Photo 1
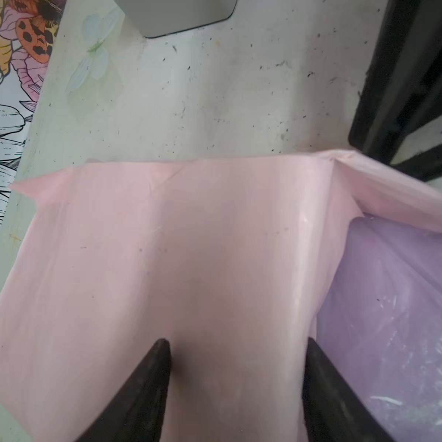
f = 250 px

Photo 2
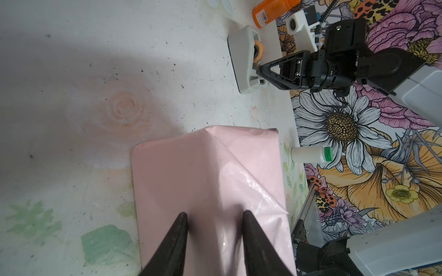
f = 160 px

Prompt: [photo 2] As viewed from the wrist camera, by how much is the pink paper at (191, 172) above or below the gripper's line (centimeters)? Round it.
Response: up by 3 cm

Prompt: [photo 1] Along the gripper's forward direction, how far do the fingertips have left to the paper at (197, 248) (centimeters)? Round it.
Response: 2 cm

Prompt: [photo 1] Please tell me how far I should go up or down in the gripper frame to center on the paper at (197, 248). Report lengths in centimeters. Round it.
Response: up by 3 cm

